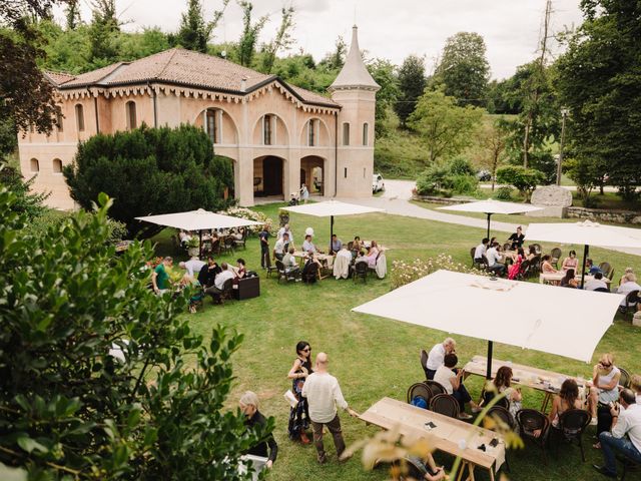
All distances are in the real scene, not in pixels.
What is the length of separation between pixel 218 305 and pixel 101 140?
33.7ft

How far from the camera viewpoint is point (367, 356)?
34.3 ft

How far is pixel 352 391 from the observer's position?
890 cm

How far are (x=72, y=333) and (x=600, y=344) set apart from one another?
11755mm

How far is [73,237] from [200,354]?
1.05 meters

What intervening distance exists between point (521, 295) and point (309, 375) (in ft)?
11.3

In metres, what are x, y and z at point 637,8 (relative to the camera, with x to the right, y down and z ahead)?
(17.83, -13.04, 27.23)

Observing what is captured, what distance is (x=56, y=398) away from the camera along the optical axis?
2275mm

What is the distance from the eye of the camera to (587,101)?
29.4 m

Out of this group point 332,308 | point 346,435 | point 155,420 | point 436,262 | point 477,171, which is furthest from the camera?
point 477,171

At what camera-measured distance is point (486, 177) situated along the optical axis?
184ft

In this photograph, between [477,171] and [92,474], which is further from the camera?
[477,171]

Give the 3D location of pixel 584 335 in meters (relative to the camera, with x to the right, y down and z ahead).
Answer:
(3.38, 1.21, 6.21)

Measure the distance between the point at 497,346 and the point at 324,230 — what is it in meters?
14.6

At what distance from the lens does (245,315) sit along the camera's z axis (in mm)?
12891

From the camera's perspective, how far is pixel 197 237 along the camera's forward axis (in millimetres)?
20016

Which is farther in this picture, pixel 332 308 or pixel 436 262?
pixel 436 262

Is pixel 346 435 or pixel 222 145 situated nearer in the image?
pixel 346 435

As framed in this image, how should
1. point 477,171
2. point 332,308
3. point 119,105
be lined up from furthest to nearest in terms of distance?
point 477,171
point 119,105
point 332,308

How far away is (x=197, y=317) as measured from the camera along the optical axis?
1273 cm

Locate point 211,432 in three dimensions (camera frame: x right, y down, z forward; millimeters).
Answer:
(-629, 1110, 2803)

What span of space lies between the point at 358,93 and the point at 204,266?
88.6ft

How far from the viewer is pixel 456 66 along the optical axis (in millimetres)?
74562
